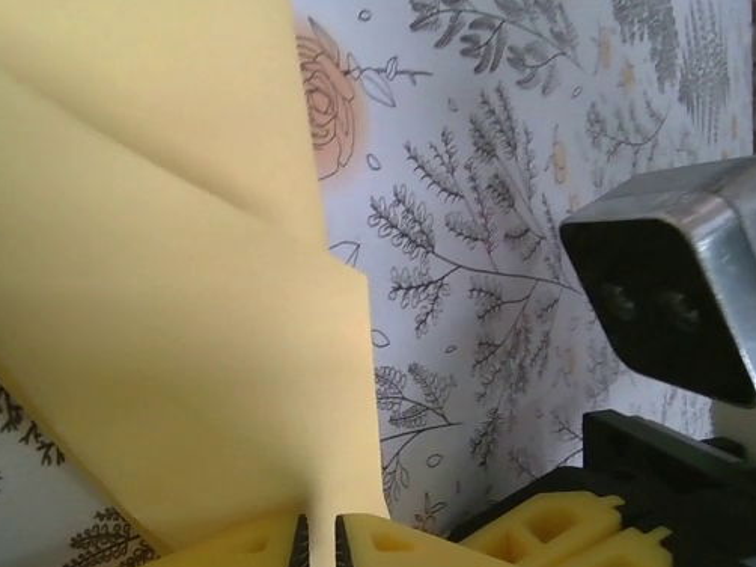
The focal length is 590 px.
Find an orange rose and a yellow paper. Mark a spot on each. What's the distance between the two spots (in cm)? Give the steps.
Orange rose: at (330, 94), depth ≈ 11.3 cm
Yellow paper: at (187, 346), depth ≈ 8.3 cm
Offset across the image ≈ 5.2 cm
Depth offset = 11.3 − 8.3 = 3.0 cm
Total distance = √(offset across the image² + depth offset²) = √(5.2² + 3.0²) = 6.0 cm
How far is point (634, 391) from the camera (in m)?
0.259
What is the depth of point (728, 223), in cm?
9.5
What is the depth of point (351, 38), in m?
0.118
